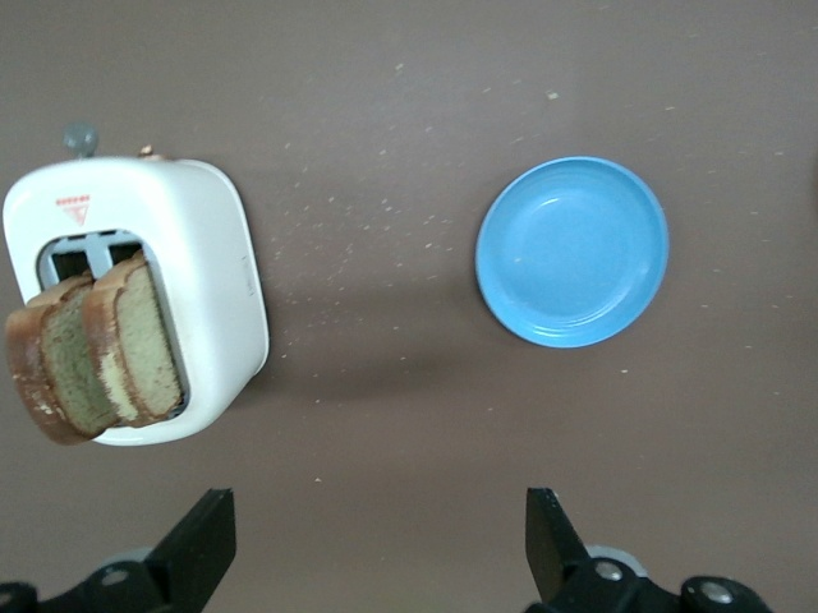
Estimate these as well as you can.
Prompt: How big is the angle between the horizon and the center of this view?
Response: 77 deg

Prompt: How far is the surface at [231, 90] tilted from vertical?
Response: 90 deg

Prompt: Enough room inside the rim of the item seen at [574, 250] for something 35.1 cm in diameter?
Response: No

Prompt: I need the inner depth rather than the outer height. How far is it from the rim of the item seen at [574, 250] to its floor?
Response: 1.7 cm

